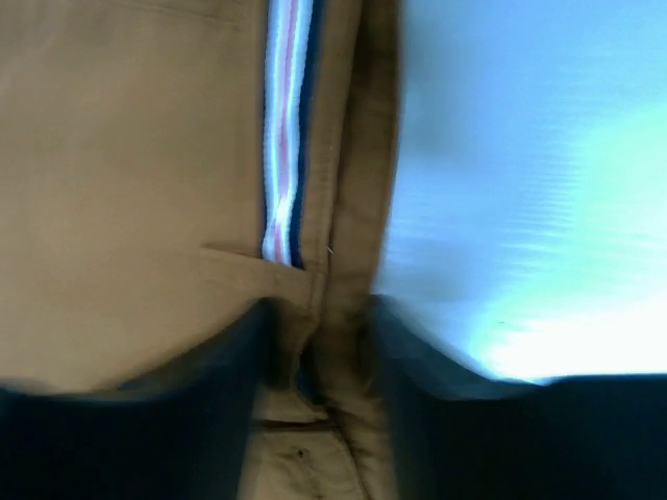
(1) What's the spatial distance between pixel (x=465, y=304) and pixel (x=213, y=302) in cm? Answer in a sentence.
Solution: The distance from pixel (x=465, y=304) to pixel (x=213, y=302) is 8.8 centimetres.
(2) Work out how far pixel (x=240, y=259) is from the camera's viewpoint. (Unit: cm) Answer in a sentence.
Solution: The depth at pixel (x=240, y=259) is 13.9 centimetres.
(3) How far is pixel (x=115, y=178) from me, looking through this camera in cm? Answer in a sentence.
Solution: Pixel (x=115, y=178) sits 15.0 centimetres from the camera.
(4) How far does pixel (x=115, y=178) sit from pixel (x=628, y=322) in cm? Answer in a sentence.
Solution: The real-world distance between pixel (x=628, y=322) and pixel (x=115, y=178) is approximately 18.0 centimetres.
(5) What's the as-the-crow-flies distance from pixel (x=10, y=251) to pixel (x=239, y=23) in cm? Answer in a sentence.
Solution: Between pixel (x=10, y=251) and pixel (x=239, y=23), the distance is 13.5 centimetres.
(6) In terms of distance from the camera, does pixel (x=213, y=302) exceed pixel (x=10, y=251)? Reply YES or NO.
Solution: NO.
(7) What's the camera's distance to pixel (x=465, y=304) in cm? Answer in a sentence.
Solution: Measured from the camera, pixel (x=465, y=304) is 14.1 centimetres away.
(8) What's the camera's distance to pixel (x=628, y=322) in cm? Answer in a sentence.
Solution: Seen from the camera, pixel (x=628, y=322) lies at a depth of 12.7 centimetres.
